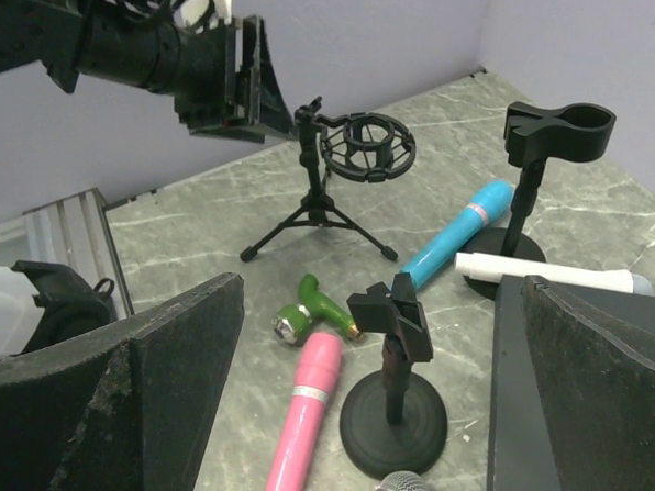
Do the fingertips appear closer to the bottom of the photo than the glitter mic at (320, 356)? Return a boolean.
false

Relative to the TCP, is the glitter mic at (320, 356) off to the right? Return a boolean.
false

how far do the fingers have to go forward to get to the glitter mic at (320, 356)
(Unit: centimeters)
13.2

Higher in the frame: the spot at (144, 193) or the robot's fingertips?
the spot at (144, 193)

